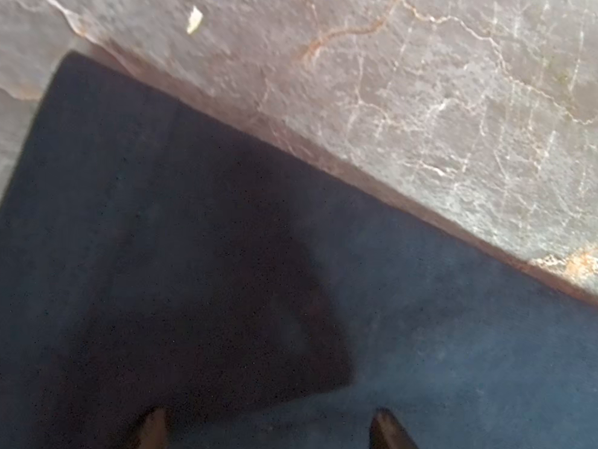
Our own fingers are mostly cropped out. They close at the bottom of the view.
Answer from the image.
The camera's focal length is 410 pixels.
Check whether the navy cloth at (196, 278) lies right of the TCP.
No
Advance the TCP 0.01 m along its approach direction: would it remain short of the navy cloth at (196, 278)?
Yes
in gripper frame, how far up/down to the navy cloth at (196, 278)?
0.026 m up
